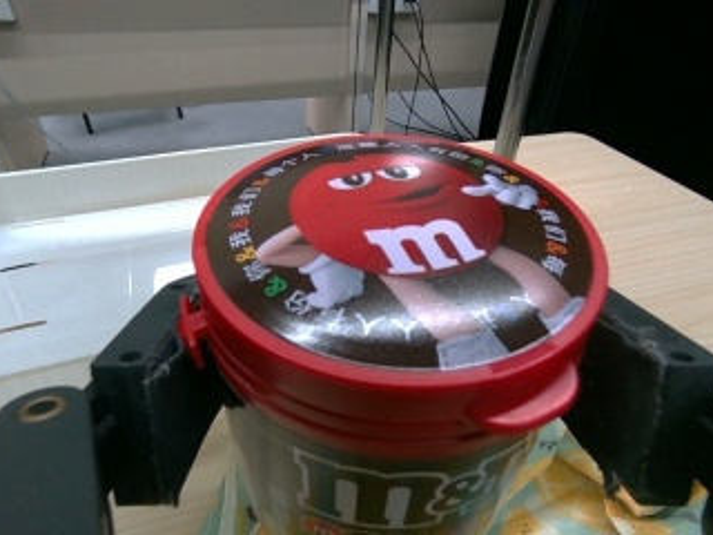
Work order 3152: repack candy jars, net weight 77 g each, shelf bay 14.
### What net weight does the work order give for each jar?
77 g

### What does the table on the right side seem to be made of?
Wood or wood laminate

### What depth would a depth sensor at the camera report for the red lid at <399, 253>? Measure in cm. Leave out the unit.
7.3

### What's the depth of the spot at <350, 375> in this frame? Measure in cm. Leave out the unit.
5.6

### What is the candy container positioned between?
The two black gripper jaws

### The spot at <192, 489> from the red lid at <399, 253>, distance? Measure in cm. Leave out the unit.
22.6

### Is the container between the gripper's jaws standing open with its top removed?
No, it's closed

